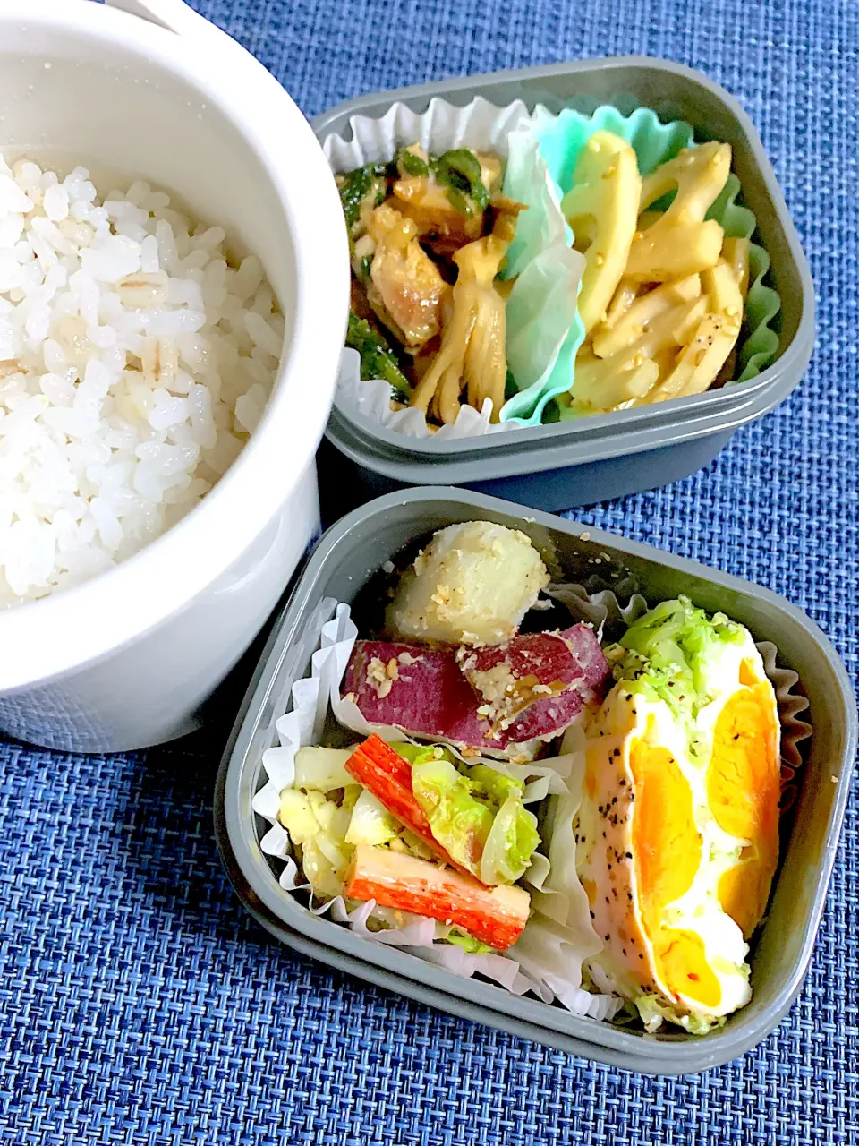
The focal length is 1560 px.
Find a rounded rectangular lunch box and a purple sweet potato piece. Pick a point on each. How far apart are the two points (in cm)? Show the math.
Rounded rectangular lunch box: pixel (608, 436), depth ≈ 30.8 cm
Purple sweet potato piece: pixel (470, 709), depth ≈ 29.2 cm
Difference across the image ≈ 6.0 cm
Depth difference = 30.8 − 29.2 = 1.6 cm
Total distance = √(difference across the image² + depth difference²) = √(6.0² + 1.6²) = 6.2 cm
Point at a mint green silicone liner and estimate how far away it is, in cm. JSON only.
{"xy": [724, 211], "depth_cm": 33.5}
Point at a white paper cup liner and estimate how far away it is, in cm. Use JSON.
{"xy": [418, 934], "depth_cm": 28.2}
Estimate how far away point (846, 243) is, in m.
0.361
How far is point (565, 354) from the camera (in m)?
0.320
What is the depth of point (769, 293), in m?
0.324
